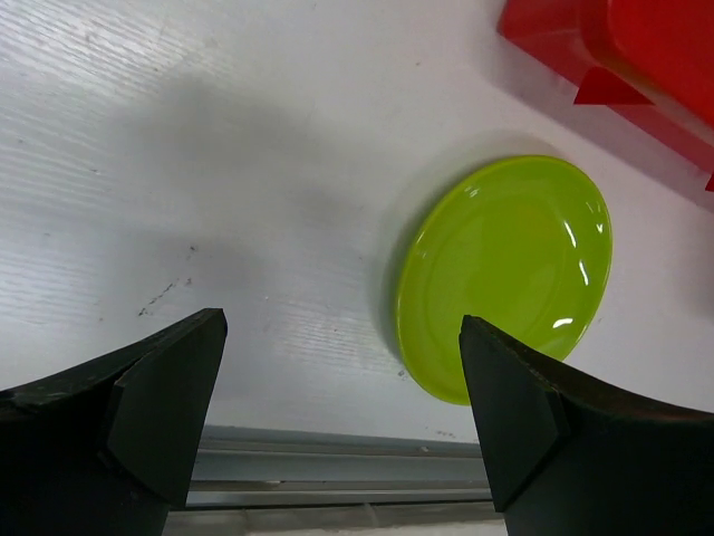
Q: tcp to the red plastic bin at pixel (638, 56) along the approach axis, how far
a. 12.0 centimetres
b. 7.2 centimetres
A: b. 7.2 centimetres
